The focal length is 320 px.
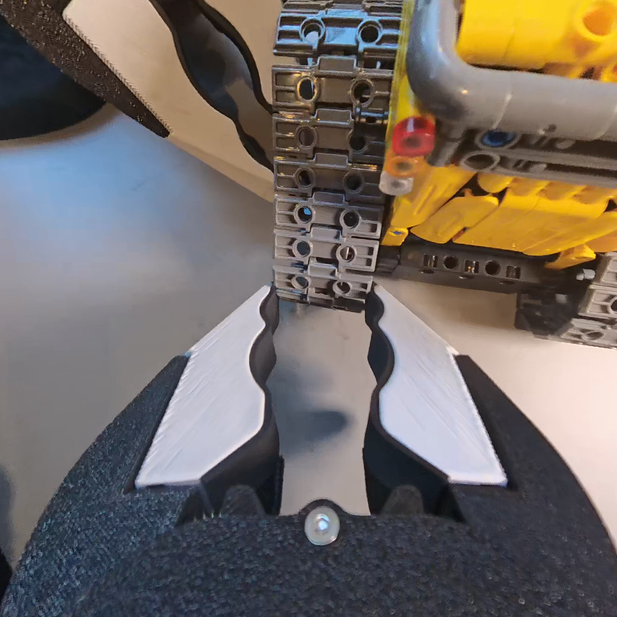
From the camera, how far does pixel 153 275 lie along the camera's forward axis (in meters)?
0.17

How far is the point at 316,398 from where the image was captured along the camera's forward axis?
0.16 metres

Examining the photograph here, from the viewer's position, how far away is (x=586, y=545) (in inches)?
1.94

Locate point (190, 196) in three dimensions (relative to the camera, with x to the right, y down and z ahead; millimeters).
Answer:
(-62, -60, 177)

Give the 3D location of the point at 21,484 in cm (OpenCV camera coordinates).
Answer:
(-14.5, 9.0, 16.9)

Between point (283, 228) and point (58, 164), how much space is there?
5.96 inches

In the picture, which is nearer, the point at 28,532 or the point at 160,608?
the point at 160,608

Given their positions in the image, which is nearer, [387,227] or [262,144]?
[387,227]

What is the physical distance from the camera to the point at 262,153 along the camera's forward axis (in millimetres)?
174

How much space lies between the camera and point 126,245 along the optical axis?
0.18 metres

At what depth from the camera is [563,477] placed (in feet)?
0.19

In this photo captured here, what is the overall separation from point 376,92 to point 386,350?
75mm

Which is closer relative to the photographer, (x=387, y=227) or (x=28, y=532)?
(x=387, y=227)

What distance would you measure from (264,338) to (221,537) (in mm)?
58

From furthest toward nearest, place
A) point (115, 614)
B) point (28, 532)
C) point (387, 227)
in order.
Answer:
1. point (28, 532)
2. point (387, 227)
3. point (115, 614)

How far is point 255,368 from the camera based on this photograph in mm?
92

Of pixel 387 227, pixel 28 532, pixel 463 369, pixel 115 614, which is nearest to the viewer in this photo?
pixel 115 614

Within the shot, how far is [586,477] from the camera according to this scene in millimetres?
143

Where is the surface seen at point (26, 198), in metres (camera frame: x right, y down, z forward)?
(-0.153, -0.060, 0.185)

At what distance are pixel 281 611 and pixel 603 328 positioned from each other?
13.7 cm

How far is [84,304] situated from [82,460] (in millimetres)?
134

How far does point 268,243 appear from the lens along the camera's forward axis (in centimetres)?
17.0

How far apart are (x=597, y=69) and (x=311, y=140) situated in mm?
72
